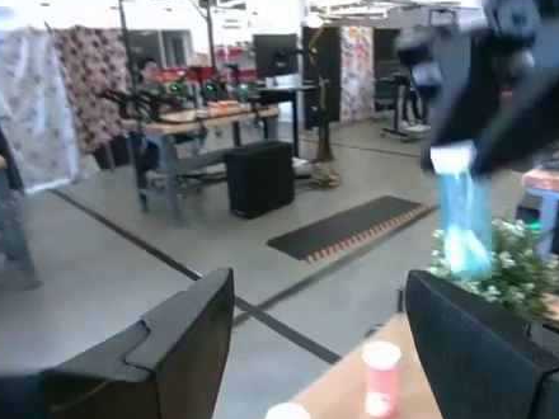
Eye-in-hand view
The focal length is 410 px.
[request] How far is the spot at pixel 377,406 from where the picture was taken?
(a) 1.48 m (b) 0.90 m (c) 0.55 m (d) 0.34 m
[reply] d
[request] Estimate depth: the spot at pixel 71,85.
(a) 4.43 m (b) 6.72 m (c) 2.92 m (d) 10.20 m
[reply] a
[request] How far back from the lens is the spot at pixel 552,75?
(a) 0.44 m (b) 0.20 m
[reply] b
